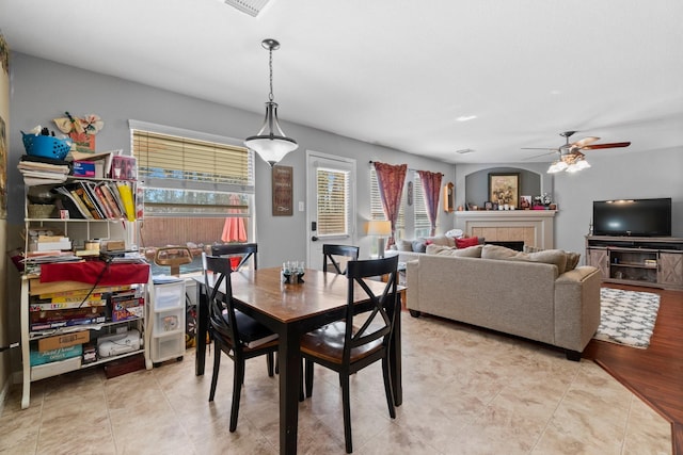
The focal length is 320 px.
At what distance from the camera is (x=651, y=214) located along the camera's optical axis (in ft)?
18.8

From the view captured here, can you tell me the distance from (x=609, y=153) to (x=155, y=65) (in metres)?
7.61

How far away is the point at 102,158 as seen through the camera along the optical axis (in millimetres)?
2578

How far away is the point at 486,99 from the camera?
3.52m

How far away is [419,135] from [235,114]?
275 cm

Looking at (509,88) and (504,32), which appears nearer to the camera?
(504,32)

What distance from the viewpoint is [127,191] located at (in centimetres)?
256

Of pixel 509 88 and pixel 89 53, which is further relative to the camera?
pixel 509 88

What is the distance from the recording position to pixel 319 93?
3305 mm

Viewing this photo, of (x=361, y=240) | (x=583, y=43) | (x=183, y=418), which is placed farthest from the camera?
(x=361, y=240)

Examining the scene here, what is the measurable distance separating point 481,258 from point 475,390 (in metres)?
1.45

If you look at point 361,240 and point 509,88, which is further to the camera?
point 361,240

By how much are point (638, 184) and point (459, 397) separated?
256 inches

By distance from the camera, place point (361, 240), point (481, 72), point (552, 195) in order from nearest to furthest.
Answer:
point (481, 72) < point (361, 240) < point (552, 195)

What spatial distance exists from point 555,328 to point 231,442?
107 inches

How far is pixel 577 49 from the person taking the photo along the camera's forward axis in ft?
8.09

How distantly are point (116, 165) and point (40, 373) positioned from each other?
1552 mm

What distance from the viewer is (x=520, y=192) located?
730cm

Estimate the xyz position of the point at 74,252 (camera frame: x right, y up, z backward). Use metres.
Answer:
(-1.95, -0.18, -2.35)

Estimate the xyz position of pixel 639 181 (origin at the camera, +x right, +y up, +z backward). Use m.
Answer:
(5.63, 0.87, -6.09)

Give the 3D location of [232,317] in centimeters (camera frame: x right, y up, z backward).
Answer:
(-64, -52, -187)

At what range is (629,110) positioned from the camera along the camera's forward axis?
3.76 meters

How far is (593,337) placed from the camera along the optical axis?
327cm
